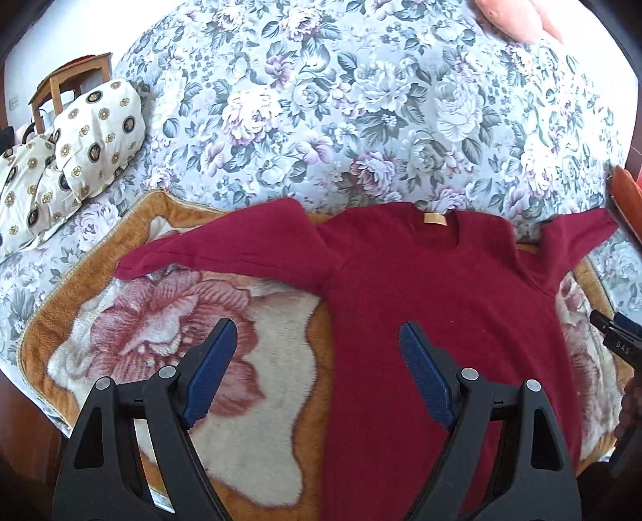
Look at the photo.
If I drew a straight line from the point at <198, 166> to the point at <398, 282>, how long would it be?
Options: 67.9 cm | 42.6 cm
42.6 cm
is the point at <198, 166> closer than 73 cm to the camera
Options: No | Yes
Yes
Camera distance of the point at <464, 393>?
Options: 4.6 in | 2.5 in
2.5 in
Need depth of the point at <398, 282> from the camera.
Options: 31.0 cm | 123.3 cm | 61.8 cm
31.0 cm
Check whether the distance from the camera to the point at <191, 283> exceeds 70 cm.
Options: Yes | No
No
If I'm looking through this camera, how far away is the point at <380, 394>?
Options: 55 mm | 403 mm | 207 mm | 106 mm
207 mm
